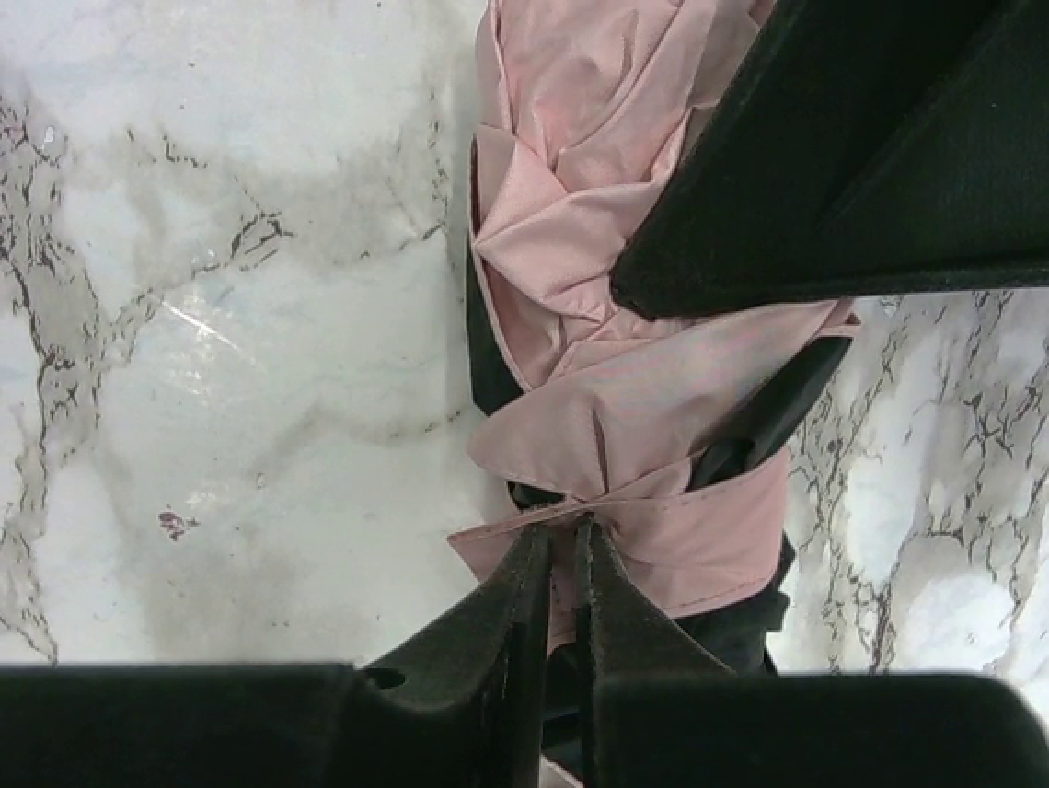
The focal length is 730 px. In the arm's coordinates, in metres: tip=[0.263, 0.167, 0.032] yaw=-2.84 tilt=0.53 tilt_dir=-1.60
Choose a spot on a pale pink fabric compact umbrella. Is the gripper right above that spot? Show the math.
Pale pink fabric compact umbrella: at (602, 91)
Going straight down, the gripper lands at: (543, 474)
Gap right in the image ≈ 0.008 m
Gap up in the image ≈ 0.083 m
Image right, in the arm's axes = (cos(yaw), sin(yaw)) = (cos(-2.84), sin(-2.84)) = (-0.955, -0.297)
Image up, in the arm's axes = (-sin(yaw), cos(yaw)) = (0.297, -0.955)
Move = gap right · image right + gap up · image up = 0.008 · (-0.955, -0.297) + 0.083 · (0.297, -0.955) = (0.017, -0.082) m
New position = tip + move = (0.263, 0.167) + (0.017, -0.082) = (0.280, 0.085) m
Length of the move = √(0.017² + (-0.082)²) = 0.084 m
Lined up (within 0.02 m)? 0.084 ≥ 0.02, so no
